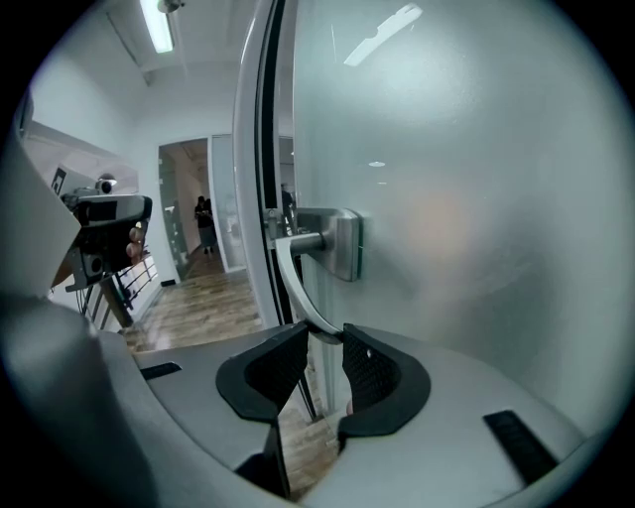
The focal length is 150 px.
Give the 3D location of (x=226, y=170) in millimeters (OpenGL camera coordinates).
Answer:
(-1426, 1229, -1886)

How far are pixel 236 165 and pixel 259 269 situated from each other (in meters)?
0.18

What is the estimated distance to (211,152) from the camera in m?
1.71

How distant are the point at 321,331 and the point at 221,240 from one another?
261.8 centimetres

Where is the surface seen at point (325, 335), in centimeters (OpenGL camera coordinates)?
(0.4, -6.1, -9.9)

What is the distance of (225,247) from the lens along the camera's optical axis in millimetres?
2211

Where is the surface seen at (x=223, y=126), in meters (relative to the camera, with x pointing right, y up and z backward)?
(-1.475, 1.895, -1.636)

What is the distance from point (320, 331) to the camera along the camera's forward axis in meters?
0.10

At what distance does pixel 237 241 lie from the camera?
2.26m

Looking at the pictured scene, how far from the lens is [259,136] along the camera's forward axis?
0.20m

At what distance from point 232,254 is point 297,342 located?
263.5cm

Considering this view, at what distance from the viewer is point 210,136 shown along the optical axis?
1.62m

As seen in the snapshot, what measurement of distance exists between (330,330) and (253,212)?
0.714ft

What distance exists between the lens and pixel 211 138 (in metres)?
1.64

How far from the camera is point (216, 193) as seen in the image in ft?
6.34

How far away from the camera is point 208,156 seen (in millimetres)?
1718
